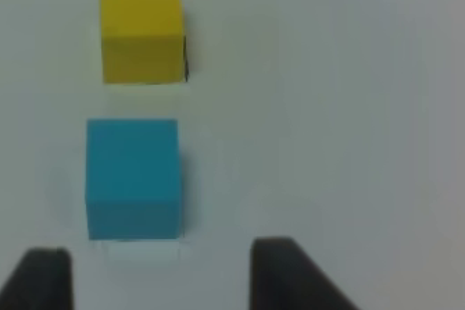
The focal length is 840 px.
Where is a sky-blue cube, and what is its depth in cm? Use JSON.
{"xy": [133, 177], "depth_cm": 36.4}
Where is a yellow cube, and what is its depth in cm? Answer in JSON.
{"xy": [140, 25], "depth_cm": 41.3}
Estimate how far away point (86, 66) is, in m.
0.45
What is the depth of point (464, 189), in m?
0.41
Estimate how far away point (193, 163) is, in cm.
41.4
